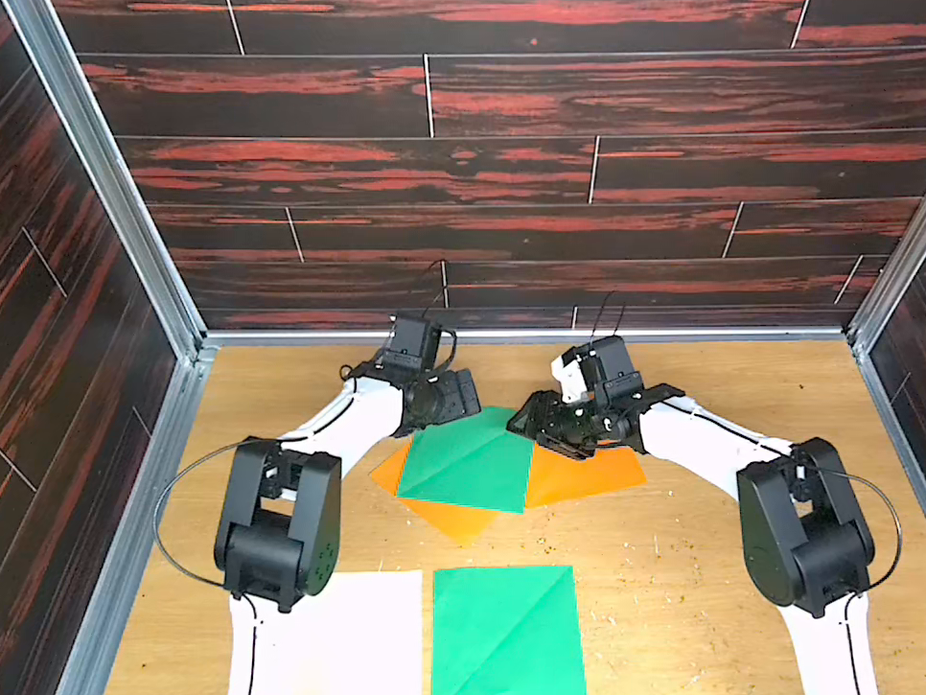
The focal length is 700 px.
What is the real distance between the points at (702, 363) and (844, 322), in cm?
30.5
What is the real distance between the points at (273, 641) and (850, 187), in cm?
97.7
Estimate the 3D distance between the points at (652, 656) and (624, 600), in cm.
7.8
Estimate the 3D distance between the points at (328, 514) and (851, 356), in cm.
99.7
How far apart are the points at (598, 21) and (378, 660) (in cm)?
81.9
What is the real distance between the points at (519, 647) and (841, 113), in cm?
82.1
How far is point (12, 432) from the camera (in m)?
0.819
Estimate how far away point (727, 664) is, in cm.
87.8
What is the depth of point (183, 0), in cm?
82.7
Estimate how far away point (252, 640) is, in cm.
61.7
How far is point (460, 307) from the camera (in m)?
1.216
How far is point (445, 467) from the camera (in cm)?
105.6
